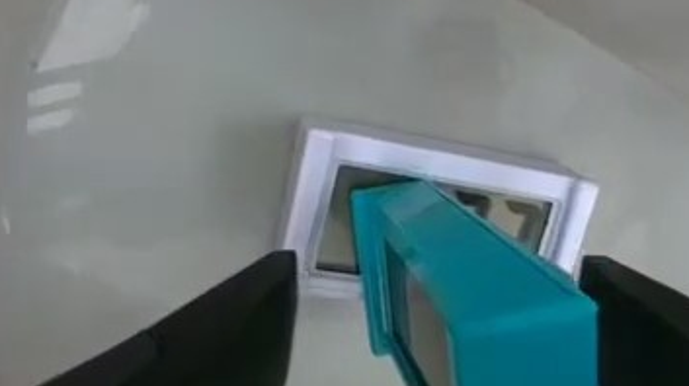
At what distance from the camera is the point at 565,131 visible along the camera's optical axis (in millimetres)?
143

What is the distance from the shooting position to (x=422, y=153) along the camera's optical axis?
123mm

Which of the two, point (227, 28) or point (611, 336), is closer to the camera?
point (611, 336)

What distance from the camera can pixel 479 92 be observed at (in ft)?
0.450

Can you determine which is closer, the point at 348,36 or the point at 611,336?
the point at 611,336

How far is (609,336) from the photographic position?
0.300 feet

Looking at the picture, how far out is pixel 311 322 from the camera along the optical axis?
14.7 cm

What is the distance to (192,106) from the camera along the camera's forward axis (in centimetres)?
12.8

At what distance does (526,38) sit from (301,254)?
6.7cm

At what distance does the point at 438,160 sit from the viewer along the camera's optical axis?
0.124 metres

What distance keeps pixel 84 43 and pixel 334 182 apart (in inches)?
2.13

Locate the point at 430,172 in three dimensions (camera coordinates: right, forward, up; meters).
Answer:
(0.017, 0.125, 0.004)

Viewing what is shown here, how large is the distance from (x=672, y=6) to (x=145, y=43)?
95mm

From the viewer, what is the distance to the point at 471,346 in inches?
2.62

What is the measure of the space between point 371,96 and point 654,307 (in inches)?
2.83

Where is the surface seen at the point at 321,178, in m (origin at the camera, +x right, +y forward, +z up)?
(-0.004, 0.120, 0.003)

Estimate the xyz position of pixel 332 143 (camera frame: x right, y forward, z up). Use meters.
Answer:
(-0.002, 0.119, 0.009)

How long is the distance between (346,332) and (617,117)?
8.1 cm

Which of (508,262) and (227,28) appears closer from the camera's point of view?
(508,262)

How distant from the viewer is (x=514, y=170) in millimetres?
127

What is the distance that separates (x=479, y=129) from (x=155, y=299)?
80 mm
